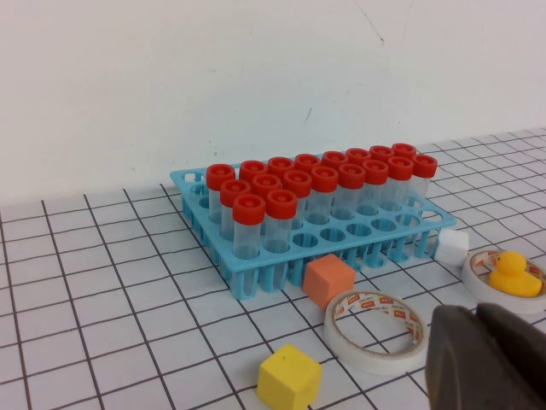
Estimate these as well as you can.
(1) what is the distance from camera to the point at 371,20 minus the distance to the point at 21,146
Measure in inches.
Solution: 5.4 inches
